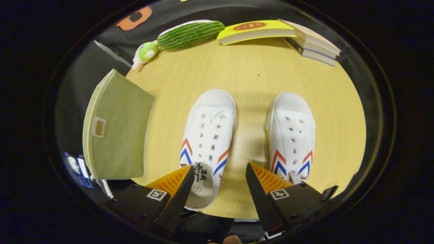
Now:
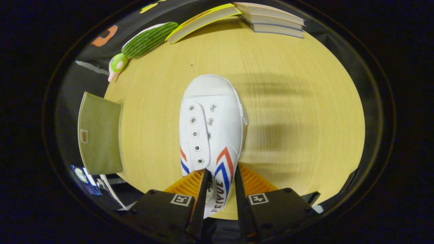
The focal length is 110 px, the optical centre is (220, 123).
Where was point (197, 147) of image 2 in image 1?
[293, 152]
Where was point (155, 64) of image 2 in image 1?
[205, 63]
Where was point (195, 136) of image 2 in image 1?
[292, 143]
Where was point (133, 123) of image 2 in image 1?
[177, 124]
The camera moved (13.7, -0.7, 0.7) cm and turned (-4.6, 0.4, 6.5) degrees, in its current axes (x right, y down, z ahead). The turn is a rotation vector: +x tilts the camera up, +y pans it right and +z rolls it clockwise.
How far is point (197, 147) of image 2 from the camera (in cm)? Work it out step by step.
In image 1: (293, 152)
Lens distortion: too large to triangulate
Depth ~ 12.5 cm
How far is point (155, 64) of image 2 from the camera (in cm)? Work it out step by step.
In image 1: (205, 63)
Lens distortion: too large to triangulate
Depth ~ 25.4 cm
